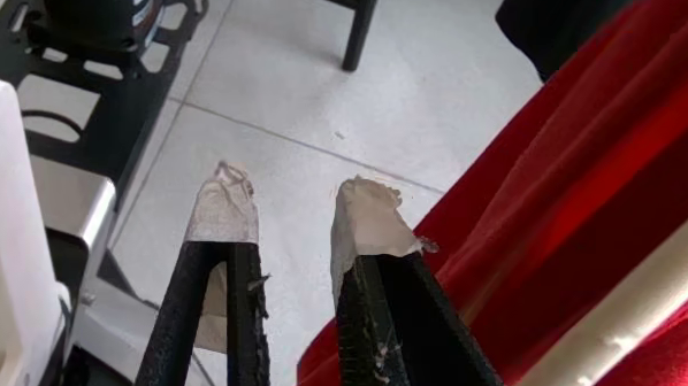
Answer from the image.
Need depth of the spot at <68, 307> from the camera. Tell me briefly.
18.3 in from the camera.
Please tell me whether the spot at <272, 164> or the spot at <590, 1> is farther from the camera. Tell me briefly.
The spot at <272, 164> lies farther out.
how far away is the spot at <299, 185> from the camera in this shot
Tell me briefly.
46.9 in.
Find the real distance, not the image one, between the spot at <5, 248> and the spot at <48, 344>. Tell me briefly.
About 5.9 in, straight-line.
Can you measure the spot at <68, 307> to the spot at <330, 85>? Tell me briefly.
~36.3 in
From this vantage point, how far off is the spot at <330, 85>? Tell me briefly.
It's 52.5 in away.
